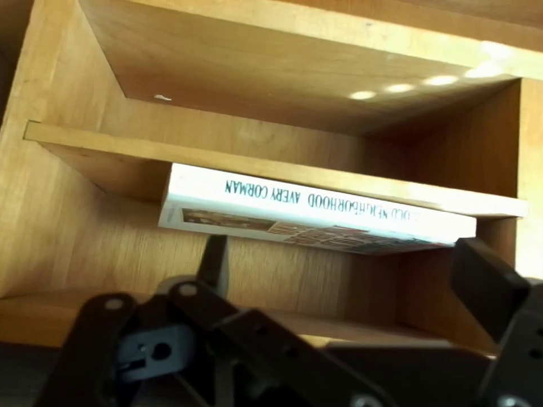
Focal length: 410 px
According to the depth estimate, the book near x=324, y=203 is 0.224 meters from the camera.
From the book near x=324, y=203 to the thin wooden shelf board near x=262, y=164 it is 0.040 meters.
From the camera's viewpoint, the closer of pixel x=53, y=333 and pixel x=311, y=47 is pixel x=53, y=333.
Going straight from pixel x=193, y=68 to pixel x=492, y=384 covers 0.262 meters.
